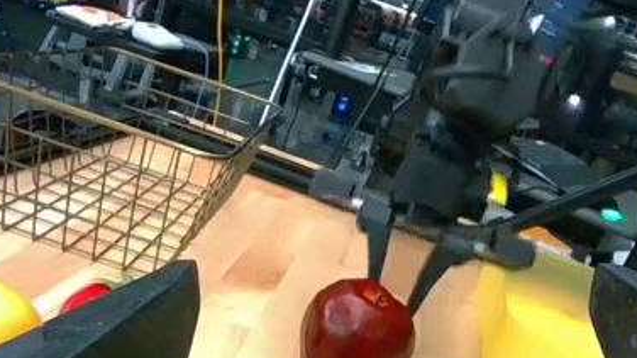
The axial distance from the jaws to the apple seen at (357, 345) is 188 mm.
